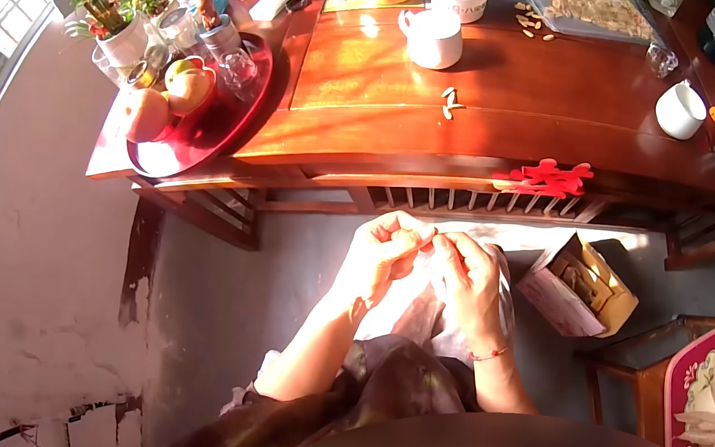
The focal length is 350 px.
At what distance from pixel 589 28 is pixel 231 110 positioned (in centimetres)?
70.0

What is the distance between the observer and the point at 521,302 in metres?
0.983

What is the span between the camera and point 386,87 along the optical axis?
1.648 ft

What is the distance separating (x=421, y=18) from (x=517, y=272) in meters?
0.927

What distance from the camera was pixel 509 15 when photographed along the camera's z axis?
51.6cm

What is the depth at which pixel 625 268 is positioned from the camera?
0.965 metres

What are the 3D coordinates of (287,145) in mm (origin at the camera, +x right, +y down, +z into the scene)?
(-104, -116, 500)

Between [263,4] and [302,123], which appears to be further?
[263,4]

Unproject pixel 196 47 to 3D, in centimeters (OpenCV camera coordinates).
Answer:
(-33.8, -36.4, 60.1)

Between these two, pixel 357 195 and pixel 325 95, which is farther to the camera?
pixel 357 195

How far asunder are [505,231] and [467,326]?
34.09 inches

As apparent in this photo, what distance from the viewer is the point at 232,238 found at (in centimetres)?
119.2

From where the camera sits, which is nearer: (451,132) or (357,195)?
(451,132)

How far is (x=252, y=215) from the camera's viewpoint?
4.069ft

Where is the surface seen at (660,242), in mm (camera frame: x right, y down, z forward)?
(1120, 45, 934)

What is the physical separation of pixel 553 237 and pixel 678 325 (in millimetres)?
587

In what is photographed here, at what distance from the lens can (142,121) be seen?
434mm

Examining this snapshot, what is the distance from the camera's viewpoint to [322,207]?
3.985 feet

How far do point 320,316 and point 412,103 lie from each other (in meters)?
0.320

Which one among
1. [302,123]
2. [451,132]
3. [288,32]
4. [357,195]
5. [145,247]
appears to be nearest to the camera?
[451,132]

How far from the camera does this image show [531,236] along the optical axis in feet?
3.561

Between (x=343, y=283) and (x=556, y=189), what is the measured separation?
15.37 inches

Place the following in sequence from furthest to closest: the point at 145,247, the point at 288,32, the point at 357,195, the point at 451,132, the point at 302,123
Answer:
the point at 145,247 → the point at 357,195 → the point at 288,32 → the point at 302,123 → the point at 451,132
